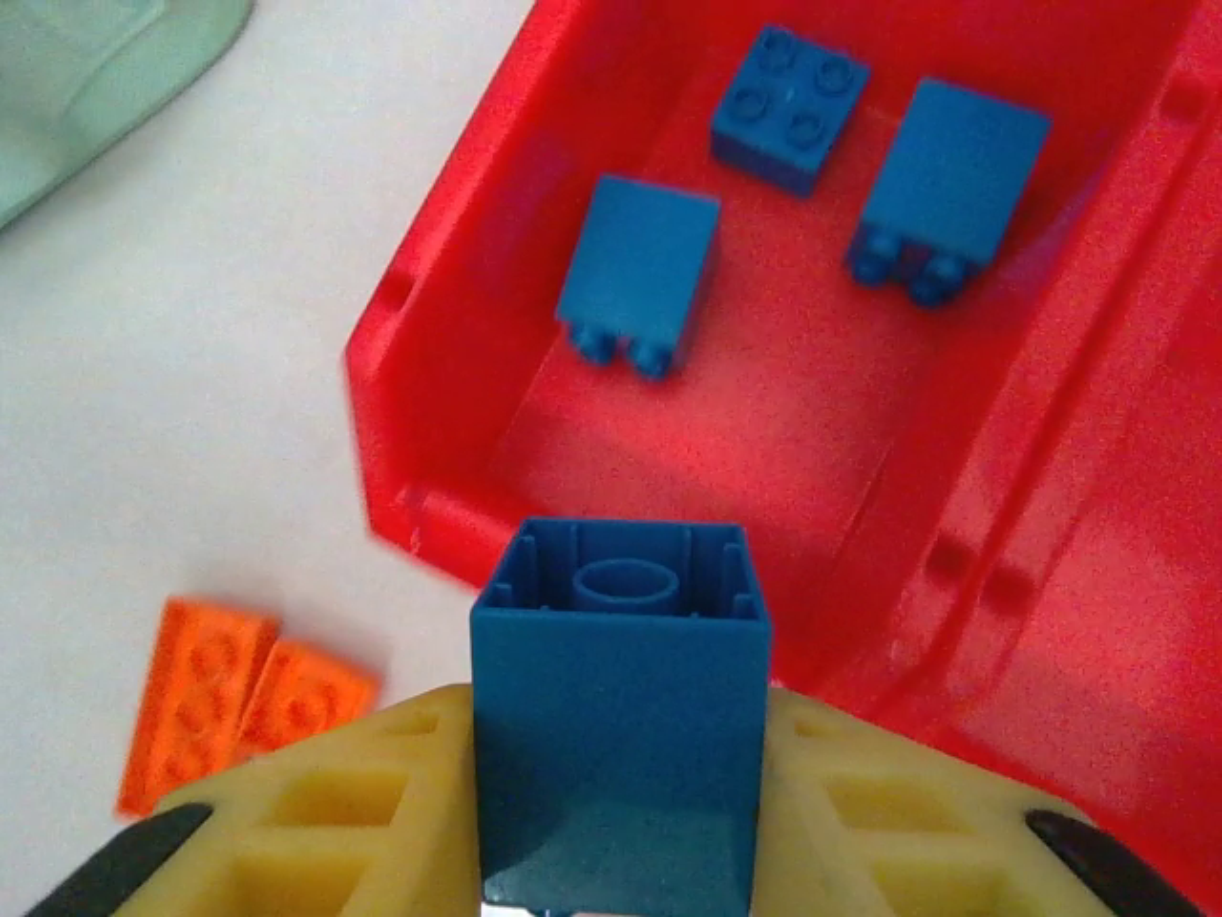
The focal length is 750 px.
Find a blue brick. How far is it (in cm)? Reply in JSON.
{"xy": [634, 281], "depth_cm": 18.3}
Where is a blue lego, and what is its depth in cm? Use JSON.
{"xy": [621, 635], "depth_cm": 7.8}
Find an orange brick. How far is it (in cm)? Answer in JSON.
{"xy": [210, 654], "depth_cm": 22.0}
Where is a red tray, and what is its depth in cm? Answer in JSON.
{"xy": [974, 488], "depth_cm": 12.5}
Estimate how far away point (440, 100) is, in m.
0.236
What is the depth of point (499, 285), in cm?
17.2
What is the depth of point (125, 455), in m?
0.240
